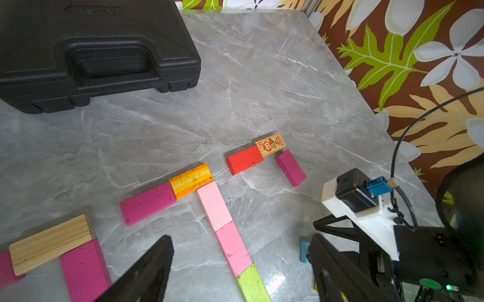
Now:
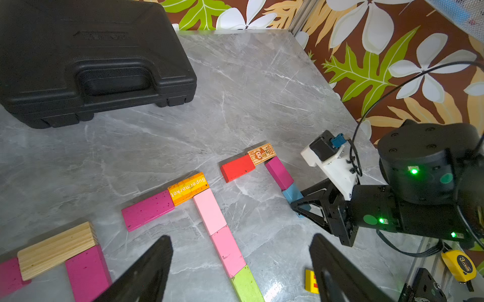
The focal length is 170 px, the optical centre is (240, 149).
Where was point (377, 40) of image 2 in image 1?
[403, 19]
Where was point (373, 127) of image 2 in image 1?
[391, 117]
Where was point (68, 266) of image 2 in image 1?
[63, 261]
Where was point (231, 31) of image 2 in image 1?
[239, 11]
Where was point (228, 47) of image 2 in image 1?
[235, 28]
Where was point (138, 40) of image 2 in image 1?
[136, 16]
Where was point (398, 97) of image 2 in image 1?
[422, 84]
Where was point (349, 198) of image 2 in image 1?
moved
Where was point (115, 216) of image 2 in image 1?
[113, 209]
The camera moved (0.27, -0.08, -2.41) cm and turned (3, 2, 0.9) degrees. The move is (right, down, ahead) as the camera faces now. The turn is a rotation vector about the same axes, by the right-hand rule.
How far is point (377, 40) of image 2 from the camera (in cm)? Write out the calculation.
In image 1: (403, 19)
Lens distortion: small, but non-square pixels can throw off triangulation
Estimated depth: about 48.8 cm
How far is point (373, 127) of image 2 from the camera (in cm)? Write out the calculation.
In image 1: (391, 117)
Lens distortion: small
Without the rotation = (391, 117) rotated by (-3, -2, -0.9) degrees = (379, 125)
Parallax in x = 379 - 373 = 6 px, too small to triangulate
Estimated depth: about 56.8 cm
